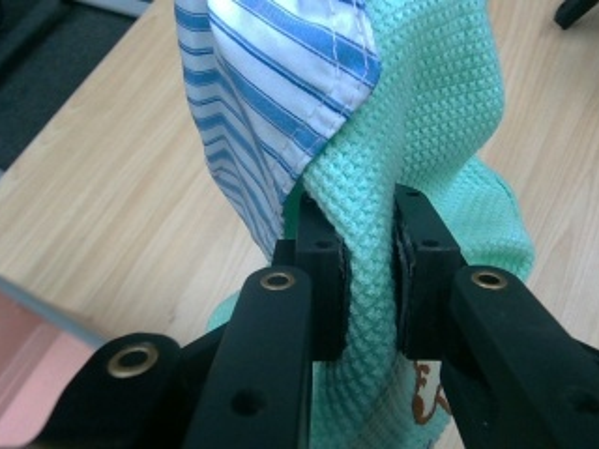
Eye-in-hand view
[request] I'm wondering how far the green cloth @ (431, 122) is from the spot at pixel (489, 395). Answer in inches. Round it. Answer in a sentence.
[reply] The actual distance between the spot at pixel (489, 395) and the green cloth @ (431, 122) is close to 3 in.
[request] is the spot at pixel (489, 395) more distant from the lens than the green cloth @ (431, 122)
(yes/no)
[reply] No
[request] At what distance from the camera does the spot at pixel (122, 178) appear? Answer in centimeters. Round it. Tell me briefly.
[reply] The depth of the spot at pixel (122, 178) is 38 cm.
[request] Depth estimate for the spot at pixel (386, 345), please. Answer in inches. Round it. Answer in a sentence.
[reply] In camera coordinates, the spot at pixel (386, 345) has a depth of 3 in.
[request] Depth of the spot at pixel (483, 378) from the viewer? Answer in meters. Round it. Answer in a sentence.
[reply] The distance from the camera to the spot at pixel (483, 378) is 0.06 m.
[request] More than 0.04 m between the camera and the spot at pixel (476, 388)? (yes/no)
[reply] Yes
